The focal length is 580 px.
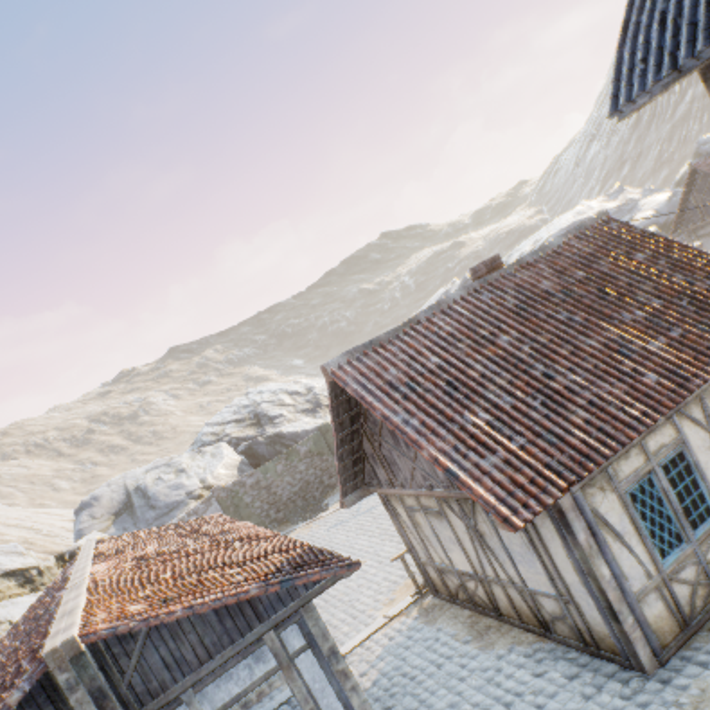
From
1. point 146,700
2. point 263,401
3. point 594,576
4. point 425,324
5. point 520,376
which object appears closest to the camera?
point 146,700

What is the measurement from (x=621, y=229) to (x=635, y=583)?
7.89 m

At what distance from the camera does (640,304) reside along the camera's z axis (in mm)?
11145

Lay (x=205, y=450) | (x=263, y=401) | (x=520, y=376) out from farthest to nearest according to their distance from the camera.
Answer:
(x=263, y=401)
(x=205, y=450)
(x=520, y=376)

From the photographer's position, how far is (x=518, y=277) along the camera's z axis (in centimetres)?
1200

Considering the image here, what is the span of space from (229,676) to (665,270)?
1076 cm

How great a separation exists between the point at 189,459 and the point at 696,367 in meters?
27.5

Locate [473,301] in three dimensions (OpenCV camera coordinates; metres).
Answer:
(2.24, -0.98, 11.43)

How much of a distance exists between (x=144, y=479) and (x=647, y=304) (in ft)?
88.8

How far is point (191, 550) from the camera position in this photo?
1251 cm

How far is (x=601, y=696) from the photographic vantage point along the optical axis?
8157 mm

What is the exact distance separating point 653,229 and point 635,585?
38.6 m

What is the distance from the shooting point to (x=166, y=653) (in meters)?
7.56

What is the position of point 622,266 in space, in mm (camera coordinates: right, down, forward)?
(5256, -1677, 12048)

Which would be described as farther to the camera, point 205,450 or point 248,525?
point 205,450

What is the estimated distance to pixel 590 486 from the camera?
8.32 metres

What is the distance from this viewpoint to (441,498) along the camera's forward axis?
10825 millimetres

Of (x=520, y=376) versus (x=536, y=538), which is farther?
(x=520, y=376)

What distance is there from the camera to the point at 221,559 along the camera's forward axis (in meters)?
10.8

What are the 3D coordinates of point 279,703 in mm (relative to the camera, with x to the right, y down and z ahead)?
(-1649, 7583, 11763)

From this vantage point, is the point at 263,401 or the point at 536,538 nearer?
the point at 536,538

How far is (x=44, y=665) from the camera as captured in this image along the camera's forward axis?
679 centimetres

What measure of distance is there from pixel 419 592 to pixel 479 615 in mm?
2166
